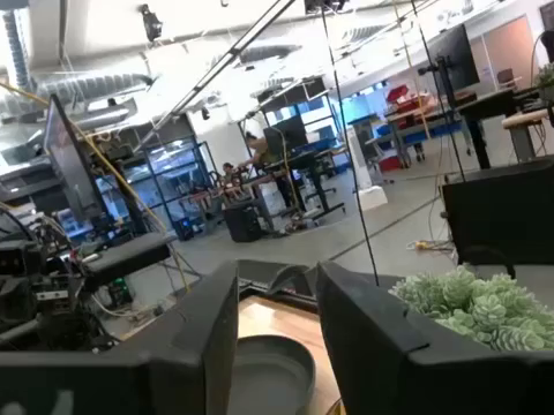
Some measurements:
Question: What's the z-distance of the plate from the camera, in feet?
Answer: 1.8

